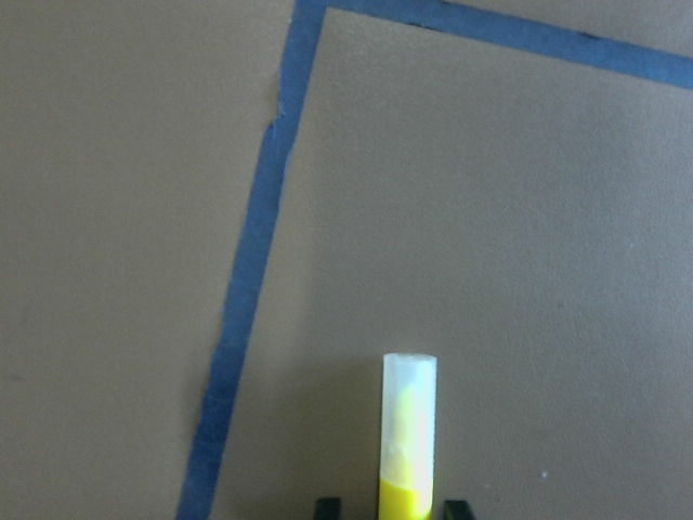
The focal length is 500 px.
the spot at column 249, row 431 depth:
15.5 centimetres
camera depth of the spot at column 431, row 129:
16.1 centimetres
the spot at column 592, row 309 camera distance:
15.9 centimetres
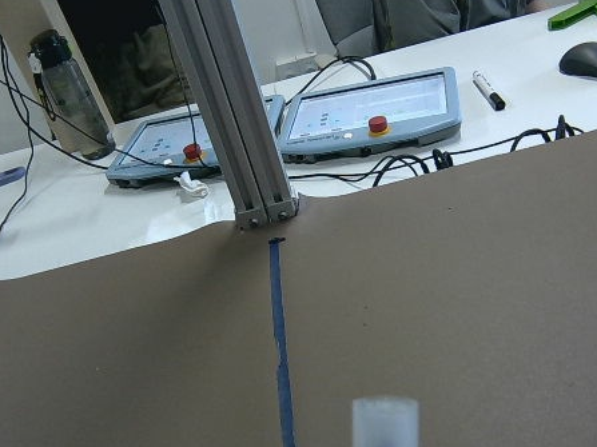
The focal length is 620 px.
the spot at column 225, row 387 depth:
50.5 centimetres
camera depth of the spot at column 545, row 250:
54.0 centimetres
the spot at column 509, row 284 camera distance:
51.6 centimetres
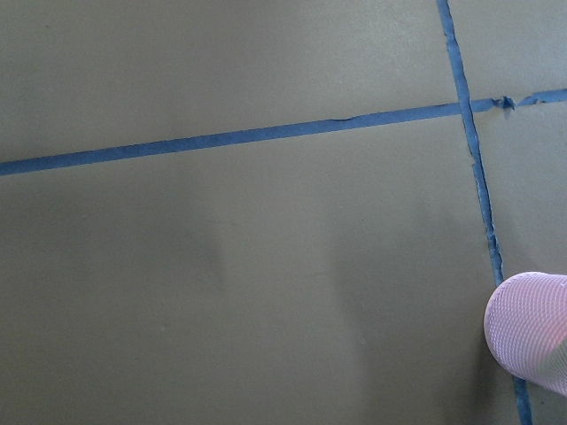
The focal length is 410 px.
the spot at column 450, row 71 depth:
34.1 centimetres
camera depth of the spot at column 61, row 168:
31.7 centimetres
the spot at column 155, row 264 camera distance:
31.2 centimetres
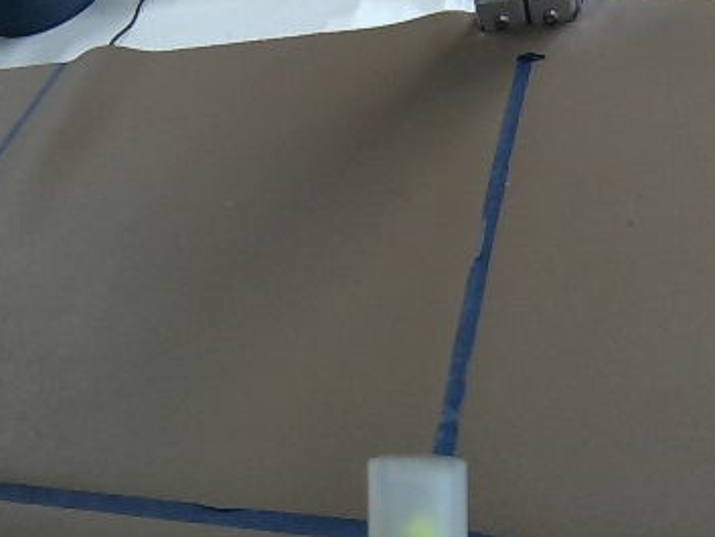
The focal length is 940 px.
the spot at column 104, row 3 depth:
109.7 centimetres
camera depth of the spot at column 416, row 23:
67.7 centimetres
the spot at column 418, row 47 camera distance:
65.8 centimetres
